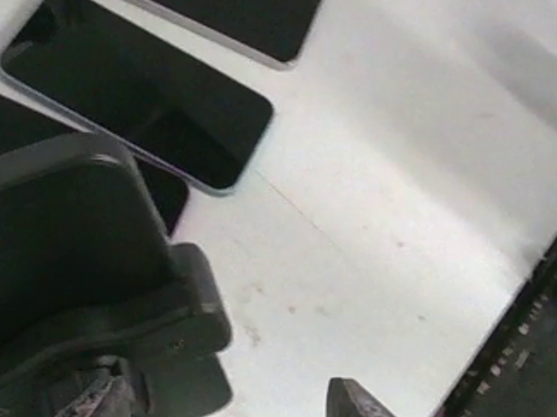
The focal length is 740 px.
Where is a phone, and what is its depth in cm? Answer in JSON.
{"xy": [88, 60], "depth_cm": 41.0}
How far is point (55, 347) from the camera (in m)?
0.18
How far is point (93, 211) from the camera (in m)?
0.16
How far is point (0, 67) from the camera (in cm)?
40.4
